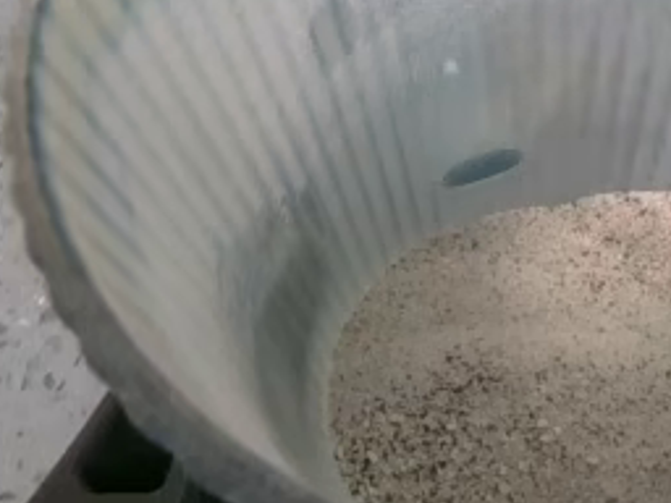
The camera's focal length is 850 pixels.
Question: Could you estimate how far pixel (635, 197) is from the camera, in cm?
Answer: 15.1 centimeters

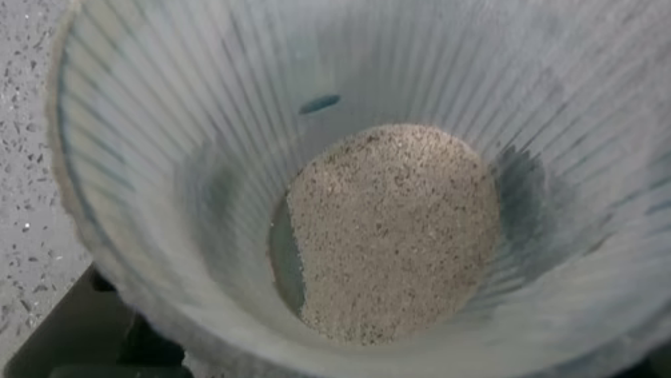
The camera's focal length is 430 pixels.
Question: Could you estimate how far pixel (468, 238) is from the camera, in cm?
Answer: 15.1 centimeters

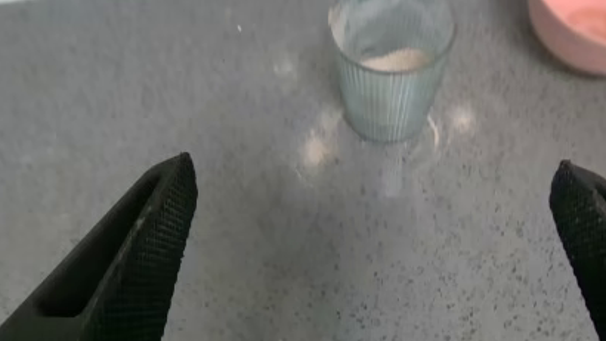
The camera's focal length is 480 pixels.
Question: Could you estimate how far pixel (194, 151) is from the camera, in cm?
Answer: 41.5 centimeters

